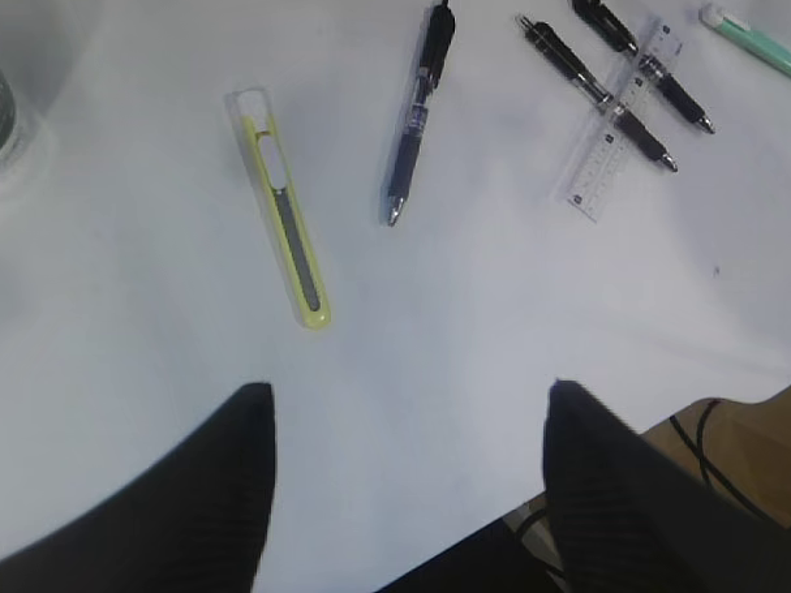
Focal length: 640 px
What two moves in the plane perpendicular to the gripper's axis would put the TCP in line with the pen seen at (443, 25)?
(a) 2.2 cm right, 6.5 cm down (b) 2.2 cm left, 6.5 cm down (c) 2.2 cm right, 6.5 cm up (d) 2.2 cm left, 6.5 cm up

(c)

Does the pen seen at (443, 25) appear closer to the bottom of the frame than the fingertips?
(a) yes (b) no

(b)

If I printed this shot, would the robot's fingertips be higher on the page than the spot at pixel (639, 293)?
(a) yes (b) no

(b)

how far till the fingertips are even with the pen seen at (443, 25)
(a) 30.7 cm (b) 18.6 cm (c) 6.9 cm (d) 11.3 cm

(a)

